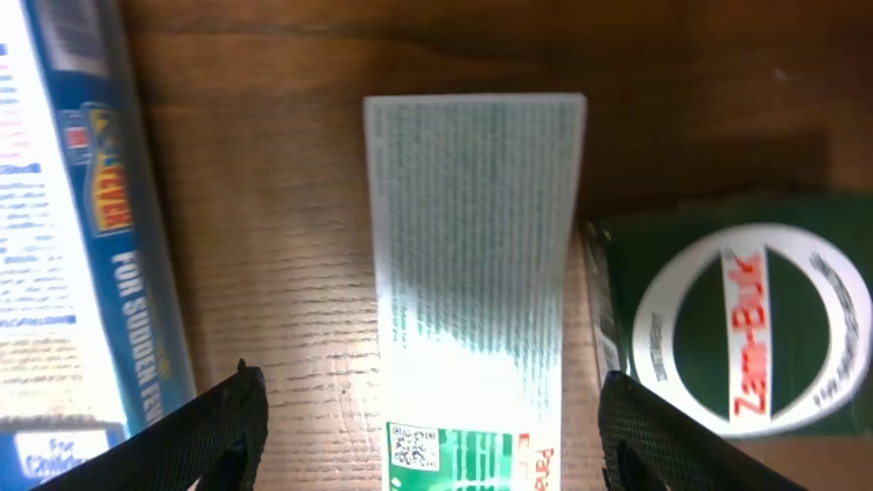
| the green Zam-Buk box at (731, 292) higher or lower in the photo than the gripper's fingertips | Higher |
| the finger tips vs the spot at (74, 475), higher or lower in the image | Higher |
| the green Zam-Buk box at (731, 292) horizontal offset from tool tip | Right: 7 centimetres |
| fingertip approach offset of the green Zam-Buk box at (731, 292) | 2 centimetres |
